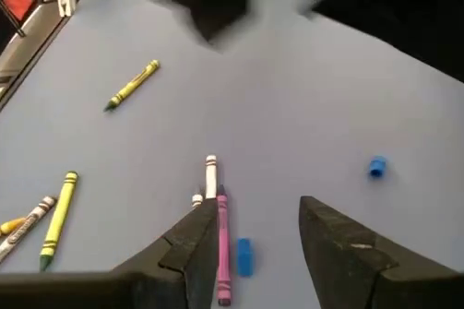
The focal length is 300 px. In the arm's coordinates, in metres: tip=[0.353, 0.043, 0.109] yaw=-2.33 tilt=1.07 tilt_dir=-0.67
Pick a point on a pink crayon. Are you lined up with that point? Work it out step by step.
Pink crayon: at (223, 287)
Where the gripper would land if lowered straight down: (270, 302)
Gap right in the picture ≈ -0.029 m
Gap up in the picture ≈ 0.009 m
Picture right, in the arm's axes = (cos(yaw), sin(yaw)) = (cos(-2.33), sin(-2.33)) = (-0.688, -0.725)
Picture up, in the arm's axes = (-sin(yaw), cos(yaw)) = (0.725, -0.688)
Move = gap right × picture right + gap up × picture up = -0.029 × (-0.688, -0.725) + 0.009 × (0.725, -0.688) = (0.026, 0.015) m
Goal = tip + move = (0.353, 0.043) + (0.026, 0.015) = (0.379, 0.058) m
Distance to move = √(0.026² + 0.015²) = 0.030 m
Lined up (within 0.02 m)? 0.030 ≥ 0.02, so no
